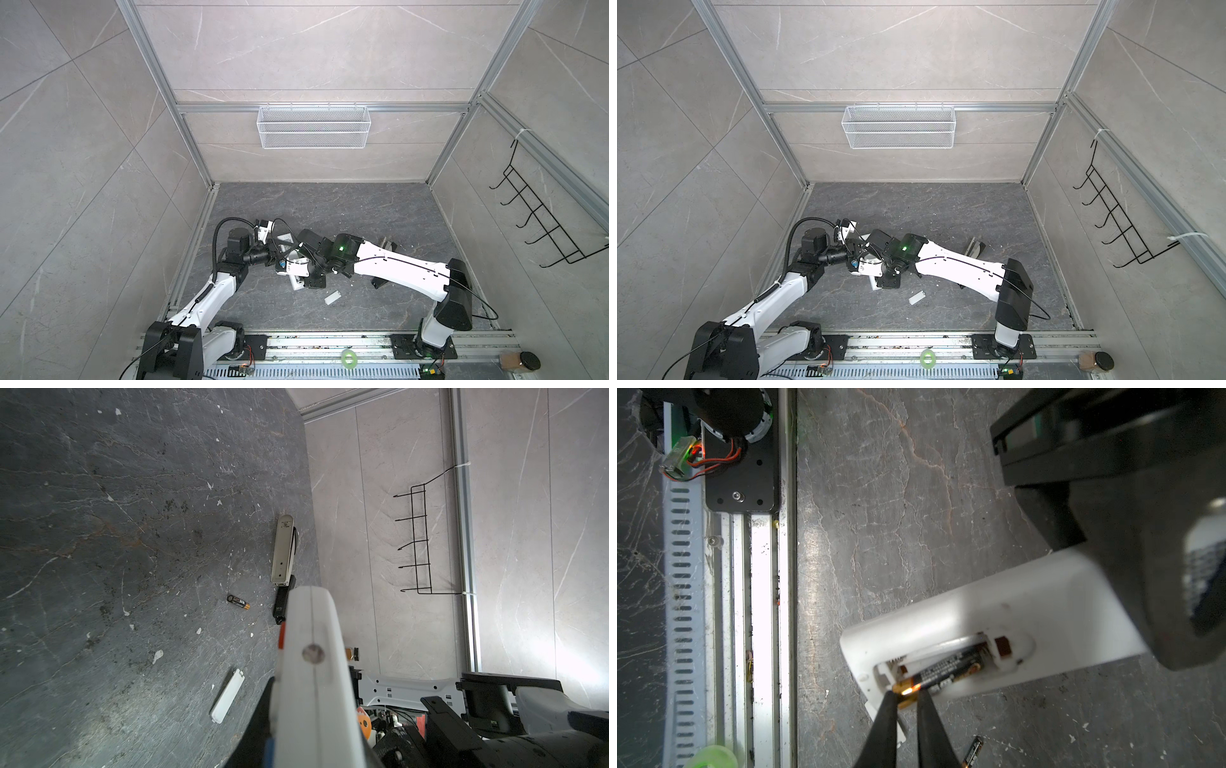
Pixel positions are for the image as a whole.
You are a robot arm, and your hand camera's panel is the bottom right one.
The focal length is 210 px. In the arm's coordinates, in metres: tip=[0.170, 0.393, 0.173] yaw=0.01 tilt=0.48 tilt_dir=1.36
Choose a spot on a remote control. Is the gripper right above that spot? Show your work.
Remote control: at (996, 605)
Going straight down, the gripper lands at: (890, 623)
Gap right in the image: about 0.033 m
Gap up in the image: about 0.041 m
Image right, in the arm's axes = (cos(yaw), sin(yaw)) = (cos(0.01), sin(0.01)) = (1.000, 0.010)
Image up, in the arm's axes = (-sin(yaw), cos(yaw)) = (-0.010, 1.000)
Move = gap right * image right + gap up * image up = 0.033 * (1.000, 0.010) + 0.041 * (-0.010, 1.000) = (0.033, 0.041) m
Target = tip + move = (0.170, 0.393) + (0.033, 0.041) = (0.203, 0.434) m
Length of the move = sqrt(0.033^2 + 0.041^2) = 0.053 m
Lined up (within 0.02 m)? 0.053 >= 0.02, so no
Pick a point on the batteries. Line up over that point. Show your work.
Batteries: at (946, 670)
Going straight down, the gripper lands at: (890, 623)
Gap right in the image: about 0.017 m
Gap up in the image: about 0.013 m, after correcting for the viewing angle (in raw pixels, the point is below the landing spot)
Image right, in the arm's axes = (cos(yaw), sin(yaw)) = (cos(0.01), sin(0.01)) = (1.000, 0.010)
Image up, in the arm's axes = (-sin(yaw), cos(yaw)) = (-0.010, 1.000)
Move = gap right * image right + gap up * image up = 0.017 * (1.000, 0.010) + 0.013 * (-0.010, 1.000) = (0.017, 0.013) m
Target = tip + move = (0.170, 0.393) + (0.017, 0.013) = (0.187, 0.406) m
Length of the move = sqrt(0.017^2 + 0.013^2) = 0.021 m
Lined up already (within 0.02 m)? 0.021 >= 0.02, so no
